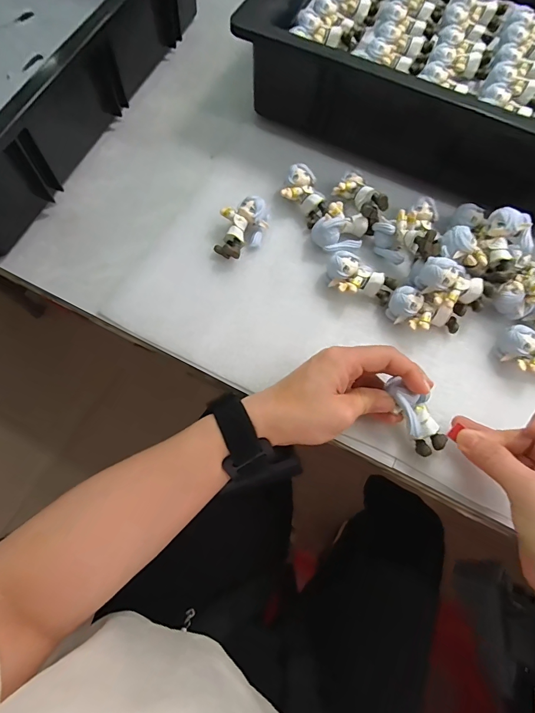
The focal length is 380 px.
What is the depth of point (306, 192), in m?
0.355
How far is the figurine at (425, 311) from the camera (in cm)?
32.7
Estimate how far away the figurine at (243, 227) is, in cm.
35.1
